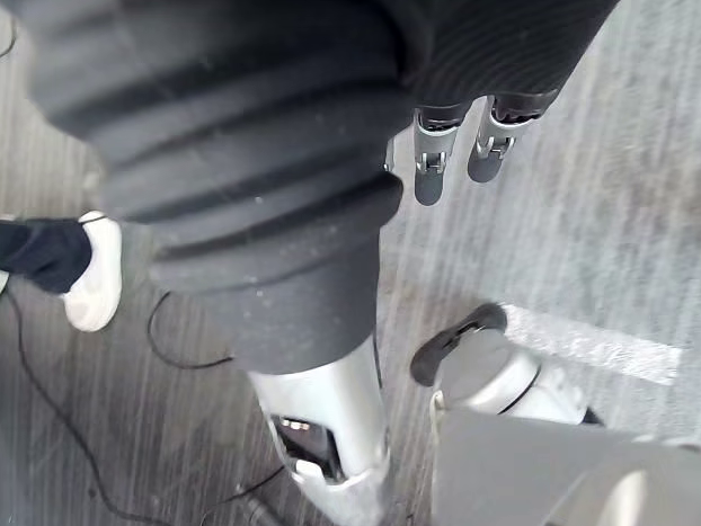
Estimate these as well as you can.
Q1. Which has the larger distance to the camera, point x=28, y=448 or point x=657, y=82?
A1. Point x=28, y=448.

Q2. For this image, determine the depth of point x=649, y=24. Give it in inches.
A2. About 20.6 in.

Q3. Is point x=606, y=65 less than 10 in away from where the picture was taken?
A3. No.

Q4. Is it more than 5.7 in from the camera to point x=356, y=469?
A4. No.

Q5. Is it more than 10 in from the camera to point x=476, y=284?
A5. Yes.

Q6. How long would a straight line from point x=606, y=65 to point x=649, y=24 be, in inches?
A6. About 3.3 in.

Q7. what depth is point x=529, y=235 at
Give it in inches.
A7. About 22.6 in.

Q8. Distance, point x=356, y=469 to point x=28, y=448, in inches?
A8. About 53.0 in.

